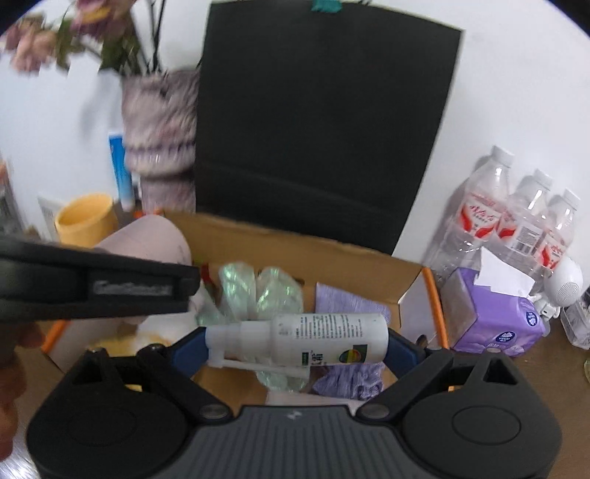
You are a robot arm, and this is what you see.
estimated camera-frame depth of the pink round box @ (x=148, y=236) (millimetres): 143
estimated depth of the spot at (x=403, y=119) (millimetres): 203
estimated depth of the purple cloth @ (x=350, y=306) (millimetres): 298
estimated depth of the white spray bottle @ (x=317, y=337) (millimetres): 120
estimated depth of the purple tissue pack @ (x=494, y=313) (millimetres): 251
